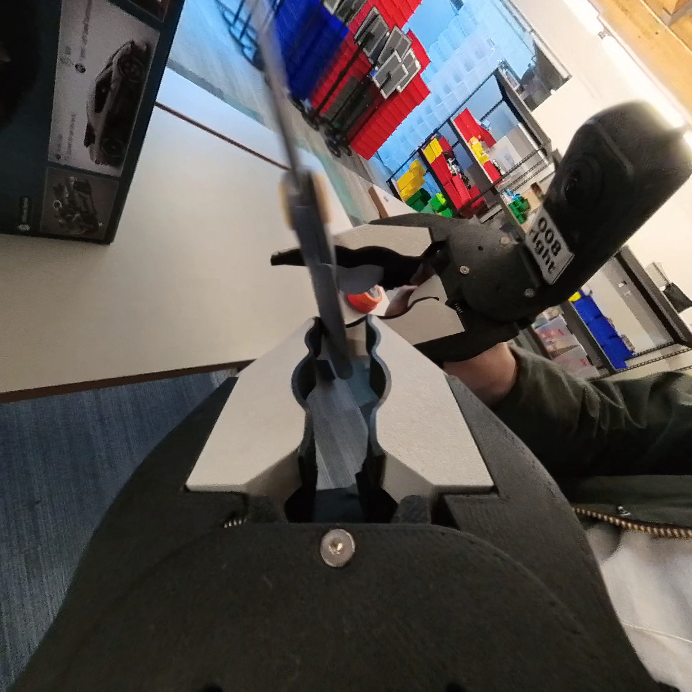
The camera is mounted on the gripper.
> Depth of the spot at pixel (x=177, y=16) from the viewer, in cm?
It's about 24.3 cm away.
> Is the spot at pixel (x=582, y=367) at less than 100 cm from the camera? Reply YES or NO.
NO
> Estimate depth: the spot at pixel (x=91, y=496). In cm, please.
Approximately 81.5 cm.
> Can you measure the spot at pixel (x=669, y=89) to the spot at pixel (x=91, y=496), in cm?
Somewhere around 576.1 cm.
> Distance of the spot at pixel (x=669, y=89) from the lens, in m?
3.130 m.
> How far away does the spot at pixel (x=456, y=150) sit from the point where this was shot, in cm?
Close to 414.1 cm.
